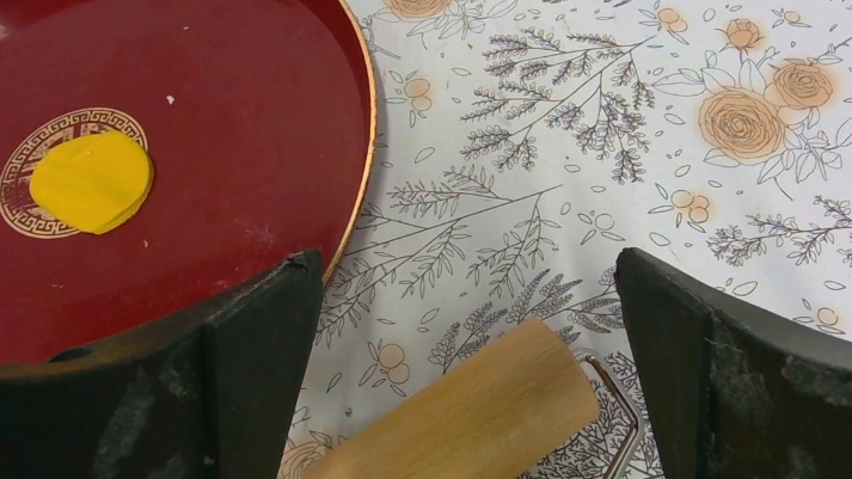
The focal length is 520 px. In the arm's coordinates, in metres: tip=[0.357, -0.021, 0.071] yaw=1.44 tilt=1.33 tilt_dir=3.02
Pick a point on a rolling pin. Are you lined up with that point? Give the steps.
Rolling pin: at (474, 430)
Spot straight below the gripper: (477, 316)
Gap right in the image ≈ 0.001 m
Gap up in the image ≈ -0.044 m
Image right, in the arm's axes = (cos(yaw), sin(yaw)) = (cos(1.44), sin(1.44)) = (0.130, 0.991)
Image up, in the arm's axes = (-sin(yaw), cos(yaw)) = (-0.991, 0.130)
Move = gap right * image right + gap up * image up = 0.001 * (0.130, 0.991) + (-0.044) * (-0.991, 0.130) = (0.044, -0.005) m
New position = tip + move = (0.357, -0.021) + (0.044, -0.005) = (0.401, -0.026) m
Distance to move = sqrt(0.044^2 + (-0.005)^2) = 0.044 m
Lined up (within 0.02 m)? 0.044 >= 0.02, so no
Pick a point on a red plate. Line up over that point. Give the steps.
Red plate: at (154, 28)
Spot straight below the gripper: (477, 316)
Gap right in the image ≈ -0.174 m
Gap up in the image ≈ 0.158 m
Image right, in the arm's axes = (cos(yaw), sin(yaw)) = (cos(1.44), sin(1.44)) = (0.130, 0.991)
Image up, in the arm's axes = (-sin(yaw), cos(yaw)) = (-0.991, 0.130)
Move = gap right * image right + gap up * image up = -0.174 * (0.130, 0.991) + 0.158 * (-0.991, 0.130) = (-0.179, -0.152) m
New position = tip + move = (0.357, -0.021) + (-0.179, -0.152) = (0.178, -0.173) m
Distance to move = sqrt((-0.179)^2 + (-0.152)^2) = 0.235 m
Lined up before the move (within 0.02 m)? 0.235 >= 0.02, so no
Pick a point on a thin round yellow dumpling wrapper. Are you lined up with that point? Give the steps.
Thin round yellow dumpling wrapper: at (91, 180)
Spot straight below the gripper: (477, 316)
Gap right in the image ≈ -0.177 m
Gap up in the image ≈ 0.062 m
Image right, in the arm's axes = (cos(yaw), sin(yaw)) = (cos(1.44), sin(1.44)) = (0.130, 0.991)
Image up, in the arm's axes = (-sin(yaw), cos(yaw)) = (-0.991, 0.130)
Move = gap right * image right + gap up * image up = -0.177 * (0.130, 0.991) + 0.062 * (-0.991, 0.130) = (-0.084, -0.167) m
New position = tip + move = (0.357, -0.021) + (-0.084, -0.167) = (0.273, -0.188) m
Distance to move = sqrt((-0.084)^2 + (-0.167)^2) = 0.187 m
Lined up (within 0.02 m)? 0.187 >= 0.02, so no
